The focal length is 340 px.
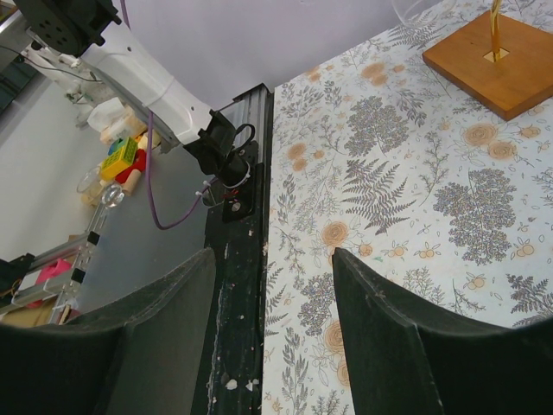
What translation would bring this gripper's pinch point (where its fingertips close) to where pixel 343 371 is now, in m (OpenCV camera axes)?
(0.076, 0.161, 0.231)

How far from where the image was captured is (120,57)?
0.465m

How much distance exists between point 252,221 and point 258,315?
175 millimetres

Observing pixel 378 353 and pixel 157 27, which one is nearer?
pixel 378 353

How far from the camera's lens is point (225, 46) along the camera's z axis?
0.784 metres

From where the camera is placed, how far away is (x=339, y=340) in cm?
40.3

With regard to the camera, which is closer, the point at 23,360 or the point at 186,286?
the point at 23,360

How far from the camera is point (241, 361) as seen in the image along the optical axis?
1.503 feet

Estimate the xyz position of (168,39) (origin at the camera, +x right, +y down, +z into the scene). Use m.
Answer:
(-0.250, -0.395, 0.774)

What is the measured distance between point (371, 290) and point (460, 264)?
339 millimetres

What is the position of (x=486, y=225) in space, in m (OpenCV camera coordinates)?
(0.240, 0.016, 0.387)

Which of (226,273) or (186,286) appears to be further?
(226,273)

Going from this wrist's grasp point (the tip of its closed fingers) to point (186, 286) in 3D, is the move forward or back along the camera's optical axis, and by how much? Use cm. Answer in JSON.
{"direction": "back", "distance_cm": 4.8}

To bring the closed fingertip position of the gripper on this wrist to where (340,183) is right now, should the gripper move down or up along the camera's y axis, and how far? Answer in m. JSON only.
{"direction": "up", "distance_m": 0.063}

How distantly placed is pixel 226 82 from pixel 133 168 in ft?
1.147

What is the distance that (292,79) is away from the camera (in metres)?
0.805

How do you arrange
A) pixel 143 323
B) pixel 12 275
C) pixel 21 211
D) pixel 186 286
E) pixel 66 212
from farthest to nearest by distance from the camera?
pixel 66 212 → pixel 21 211 → pixel 12 275 → pixel 186 286 → pixel 143 323

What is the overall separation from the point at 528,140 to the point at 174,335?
1.592 feet

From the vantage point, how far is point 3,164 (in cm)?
207.6

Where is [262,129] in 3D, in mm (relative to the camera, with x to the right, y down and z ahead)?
(-32, -181, 751)

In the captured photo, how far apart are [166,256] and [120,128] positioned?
53.4 centimetres

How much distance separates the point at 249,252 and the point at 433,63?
0.435 metres

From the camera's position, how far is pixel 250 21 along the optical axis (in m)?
0.740

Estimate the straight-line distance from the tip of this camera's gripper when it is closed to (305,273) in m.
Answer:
0.341

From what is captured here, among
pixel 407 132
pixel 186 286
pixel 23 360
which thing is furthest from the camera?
pixel 407 132

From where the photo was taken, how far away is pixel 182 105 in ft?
1.745

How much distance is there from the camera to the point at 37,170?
7.320 feet
